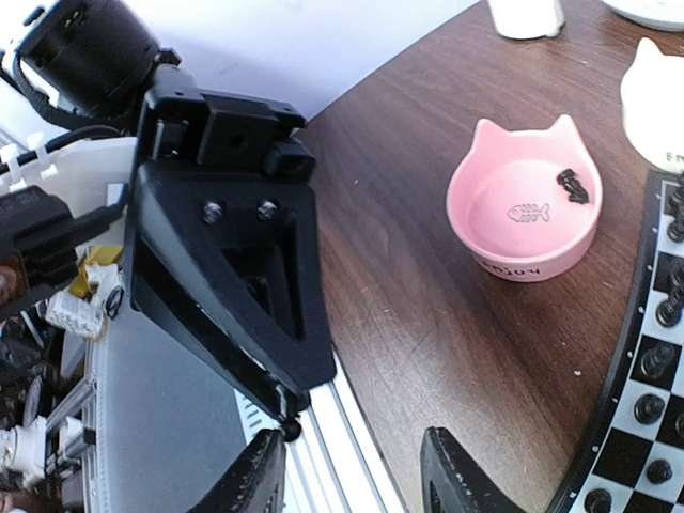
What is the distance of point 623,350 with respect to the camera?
0.181 metres

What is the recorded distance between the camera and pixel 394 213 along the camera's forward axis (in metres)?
0.367

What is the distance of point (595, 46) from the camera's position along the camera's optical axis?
12.61 inches

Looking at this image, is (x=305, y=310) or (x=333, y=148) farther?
(x=333, y=148)

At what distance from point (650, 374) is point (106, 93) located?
0.338m

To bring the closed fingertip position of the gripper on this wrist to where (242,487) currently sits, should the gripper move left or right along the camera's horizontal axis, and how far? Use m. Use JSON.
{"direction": "left", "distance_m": 0.024}

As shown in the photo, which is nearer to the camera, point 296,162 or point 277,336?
point 277,336

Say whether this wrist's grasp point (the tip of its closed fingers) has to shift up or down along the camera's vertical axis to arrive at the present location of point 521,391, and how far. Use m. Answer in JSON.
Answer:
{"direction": "down", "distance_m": 0.042}

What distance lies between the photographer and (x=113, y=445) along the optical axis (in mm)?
440

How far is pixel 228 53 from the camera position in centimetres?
50.3

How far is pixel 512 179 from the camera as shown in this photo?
0.973 ft

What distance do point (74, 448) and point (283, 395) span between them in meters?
0.689

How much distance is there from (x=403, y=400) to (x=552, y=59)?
0.415m

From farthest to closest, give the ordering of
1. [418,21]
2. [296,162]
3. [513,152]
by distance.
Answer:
1. [418,21]
2. [513,152]
3. [296,162]

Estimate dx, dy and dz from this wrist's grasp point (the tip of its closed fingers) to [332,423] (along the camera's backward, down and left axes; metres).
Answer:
(-0.195, 0.090, 0.014)

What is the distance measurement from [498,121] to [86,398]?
82.9 centimetres

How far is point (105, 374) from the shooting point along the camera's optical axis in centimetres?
55.0

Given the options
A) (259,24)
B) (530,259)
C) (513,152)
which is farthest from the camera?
(259,24)

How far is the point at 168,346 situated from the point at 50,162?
1.440ft

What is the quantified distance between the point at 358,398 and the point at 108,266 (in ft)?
2.459

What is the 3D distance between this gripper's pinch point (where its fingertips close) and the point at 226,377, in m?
0.046

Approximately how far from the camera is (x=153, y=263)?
4.62 inches

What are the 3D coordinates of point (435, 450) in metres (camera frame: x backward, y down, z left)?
(-0.082, 0.050, -0.022)

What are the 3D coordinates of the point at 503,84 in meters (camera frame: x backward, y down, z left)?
(-0.371, -0.200, -0.185)

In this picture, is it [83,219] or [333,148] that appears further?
[333,148]

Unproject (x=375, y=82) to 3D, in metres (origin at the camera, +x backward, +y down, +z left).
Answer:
(-0.517, -0.264, -0.043)

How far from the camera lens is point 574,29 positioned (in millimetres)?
351
